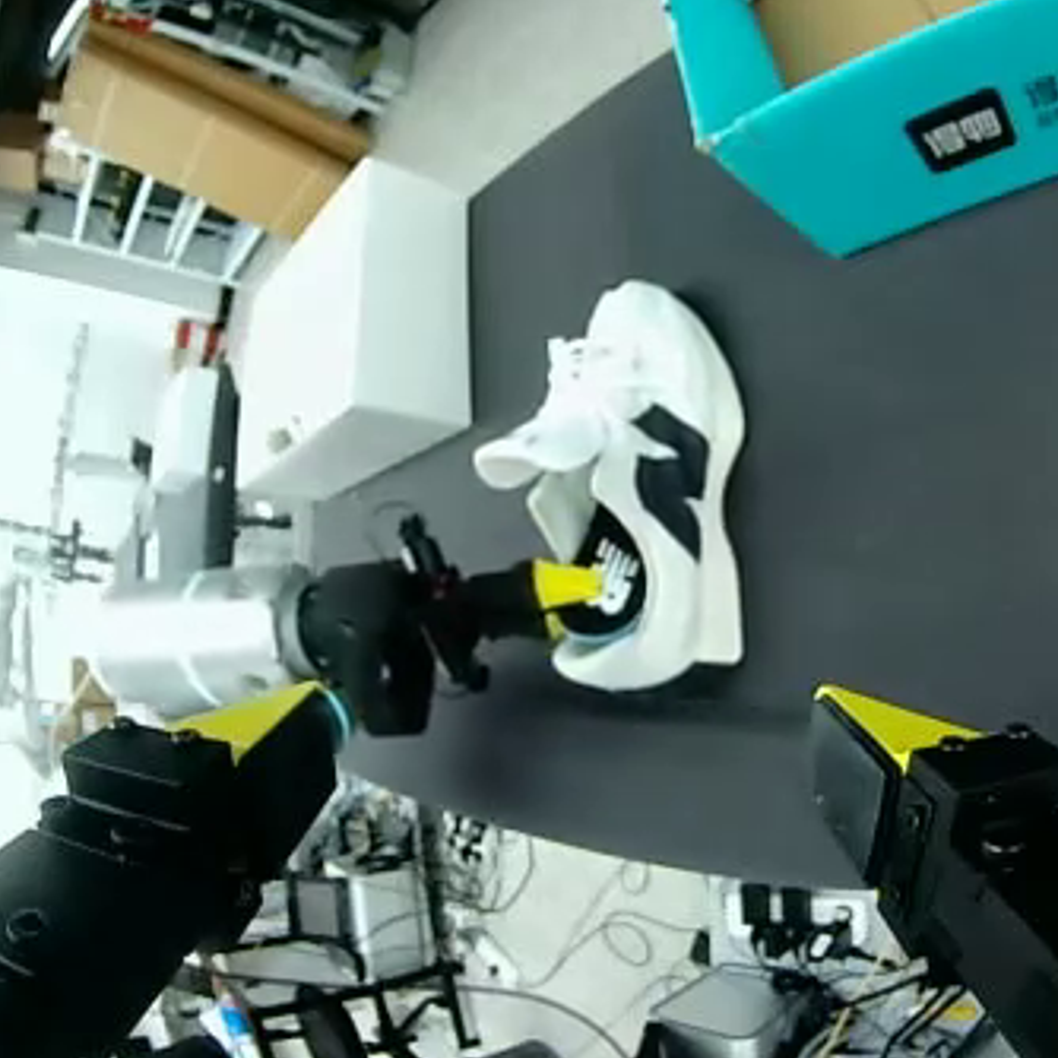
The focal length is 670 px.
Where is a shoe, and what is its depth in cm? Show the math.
Position in the image: (628, 445)
Endpoints: (572, 342), (701, 662)
Size in pixels = sqrt((701 - 572)^2 + (662 - 342)^2) = 345 px
True size: about 23.4 cm
Distance = focal length * true size / size in pixels = 670 * 23.4 / 345 = 45.4 cm
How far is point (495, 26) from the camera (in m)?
2.540
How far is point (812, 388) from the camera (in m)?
0.422
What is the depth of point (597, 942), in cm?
137.2
